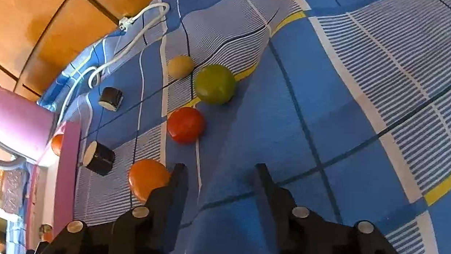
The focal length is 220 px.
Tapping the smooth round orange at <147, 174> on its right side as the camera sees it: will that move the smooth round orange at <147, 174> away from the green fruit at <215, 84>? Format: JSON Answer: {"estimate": "yes"}
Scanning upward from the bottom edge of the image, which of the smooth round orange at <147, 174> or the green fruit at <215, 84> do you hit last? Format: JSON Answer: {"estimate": "the green fruit"}
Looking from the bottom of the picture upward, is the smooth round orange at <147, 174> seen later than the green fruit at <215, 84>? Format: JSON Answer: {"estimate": "no"}
